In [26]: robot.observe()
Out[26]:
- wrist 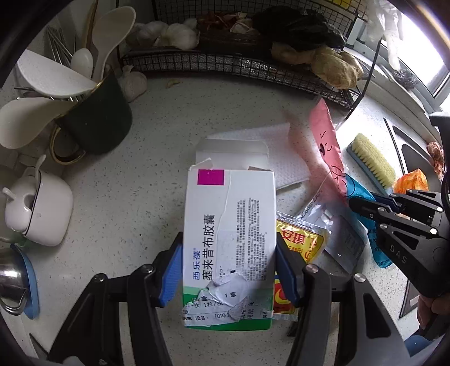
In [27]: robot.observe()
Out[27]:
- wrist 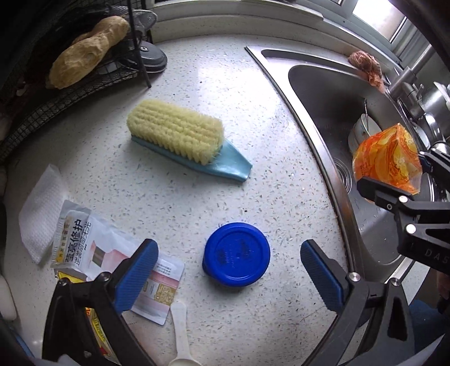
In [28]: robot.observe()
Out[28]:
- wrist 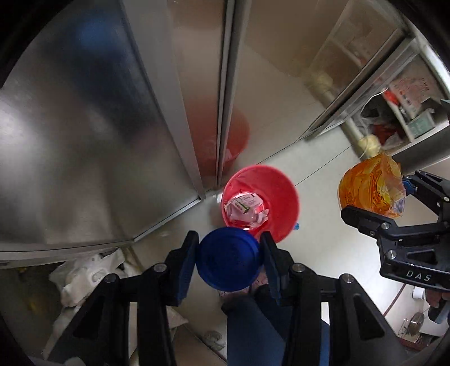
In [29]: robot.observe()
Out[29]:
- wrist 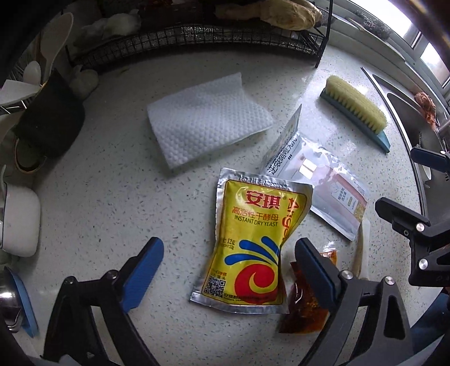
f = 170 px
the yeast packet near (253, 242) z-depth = 0.108 m
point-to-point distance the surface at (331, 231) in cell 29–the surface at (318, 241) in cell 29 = 0.016 m
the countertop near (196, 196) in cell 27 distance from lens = 0.132 m
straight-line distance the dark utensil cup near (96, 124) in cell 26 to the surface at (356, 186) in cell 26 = 0.289 m
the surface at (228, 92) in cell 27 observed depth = 0.169 m
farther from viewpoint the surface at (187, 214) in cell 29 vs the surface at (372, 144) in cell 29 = The surface at (372, 144) in cell 29
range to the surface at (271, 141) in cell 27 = 0.154 m
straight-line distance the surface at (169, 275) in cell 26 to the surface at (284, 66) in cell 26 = 0.267 m
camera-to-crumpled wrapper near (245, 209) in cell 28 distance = 0.629 m
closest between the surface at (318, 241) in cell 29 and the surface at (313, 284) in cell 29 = The surface at (313, 284) in cell 29
